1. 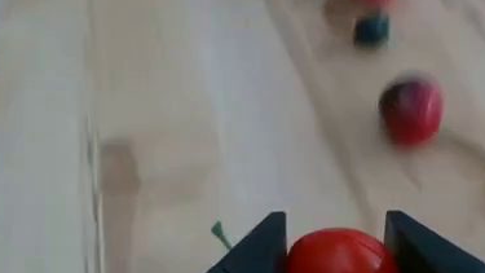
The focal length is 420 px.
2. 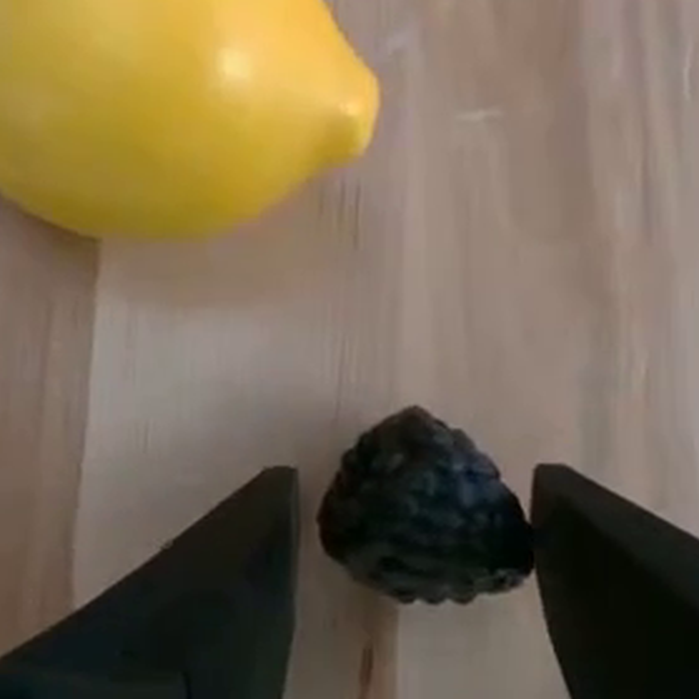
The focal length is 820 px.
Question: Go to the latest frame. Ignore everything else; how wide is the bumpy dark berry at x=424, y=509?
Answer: Something like 2.6 centimetres.

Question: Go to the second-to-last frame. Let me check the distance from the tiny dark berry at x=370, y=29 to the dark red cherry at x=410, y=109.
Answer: Just about 5.0 centimetres.

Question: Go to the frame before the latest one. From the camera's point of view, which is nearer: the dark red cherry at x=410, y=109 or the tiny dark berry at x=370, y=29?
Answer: Pretty sure it's the dark red cherry.

